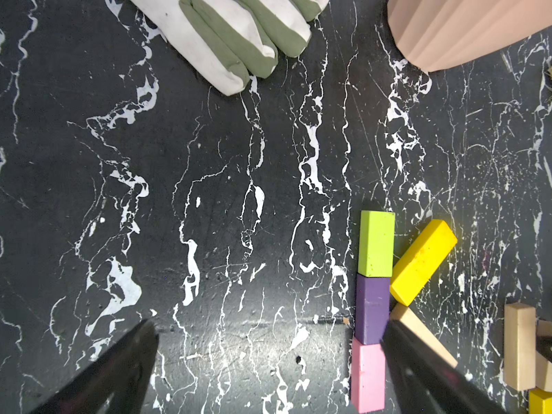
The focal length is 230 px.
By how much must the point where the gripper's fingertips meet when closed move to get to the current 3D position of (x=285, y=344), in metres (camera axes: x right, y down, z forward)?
(0.009, 0.073, 0.126)

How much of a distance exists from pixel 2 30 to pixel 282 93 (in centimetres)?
21.8

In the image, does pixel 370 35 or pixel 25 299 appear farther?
pixel 370 35

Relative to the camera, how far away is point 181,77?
199mm

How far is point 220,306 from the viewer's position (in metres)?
0.207

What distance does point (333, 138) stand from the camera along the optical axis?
23.4 cm

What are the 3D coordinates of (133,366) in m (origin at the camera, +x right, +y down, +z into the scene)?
(-0.049, 0.051, 0.079)

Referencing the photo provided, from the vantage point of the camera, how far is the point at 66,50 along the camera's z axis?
0.584 feet

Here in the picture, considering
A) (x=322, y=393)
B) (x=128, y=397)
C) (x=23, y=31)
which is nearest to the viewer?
(x=128, y=397)

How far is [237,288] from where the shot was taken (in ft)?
0.691

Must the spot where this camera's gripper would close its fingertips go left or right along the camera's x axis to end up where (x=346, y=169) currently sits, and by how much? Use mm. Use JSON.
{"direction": "right", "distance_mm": 72}

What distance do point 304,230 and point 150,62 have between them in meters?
0.194

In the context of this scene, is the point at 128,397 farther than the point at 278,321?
No

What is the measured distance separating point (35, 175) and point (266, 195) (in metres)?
0.180

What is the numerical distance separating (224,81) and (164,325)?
0.201 meters

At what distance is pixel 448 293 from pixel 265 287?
0.712ft

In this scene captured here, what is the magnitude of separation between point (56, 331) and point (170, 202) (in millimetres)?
123

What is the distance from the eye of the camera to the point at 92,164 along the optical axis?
183 mm

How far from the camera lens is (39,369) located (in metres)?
0.174

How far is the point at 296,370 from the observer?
0.224 metres

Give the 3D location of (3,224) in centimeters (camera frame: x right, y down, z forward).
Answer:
(-20.2, 1.2, 16.9)

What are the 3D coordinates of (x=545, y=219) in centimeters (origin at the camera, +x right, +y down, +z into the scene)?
(35.6, 1.5, 30.9)

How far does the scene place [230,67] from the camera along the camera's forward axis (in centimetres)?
20.0

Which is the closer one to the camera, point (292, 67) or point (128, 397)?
point (128, 397)

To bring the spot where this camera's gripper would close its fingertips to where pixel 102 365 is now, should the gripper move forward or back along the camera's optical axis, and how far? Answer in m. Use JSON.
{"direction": "back", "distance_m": 0.027}

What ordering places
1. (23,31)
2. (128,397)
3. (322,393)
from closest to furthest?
(128,397)
(23,31)
(322,393)

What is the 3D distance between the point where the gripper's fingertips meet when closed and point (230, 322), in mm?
129
